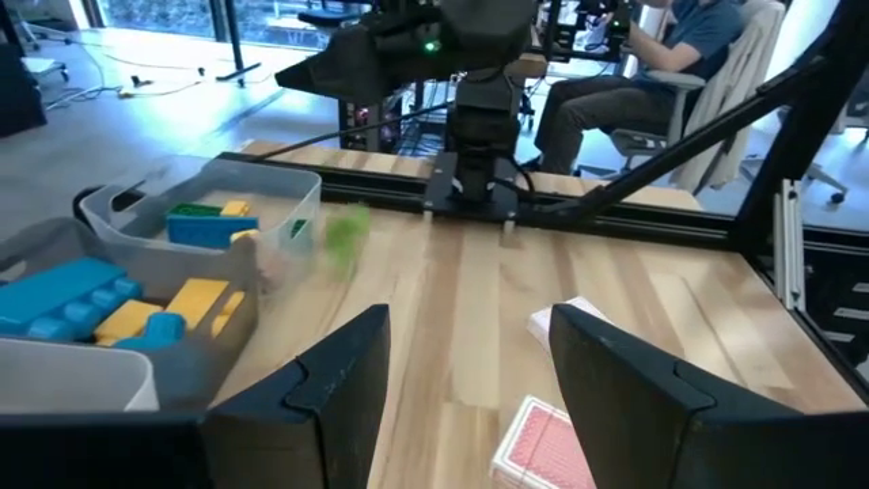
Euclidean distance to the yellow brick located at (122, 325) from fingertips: 34 centimeters
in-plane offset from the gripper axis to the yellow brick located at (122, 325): 26 centimeters left; 12 centimeters down
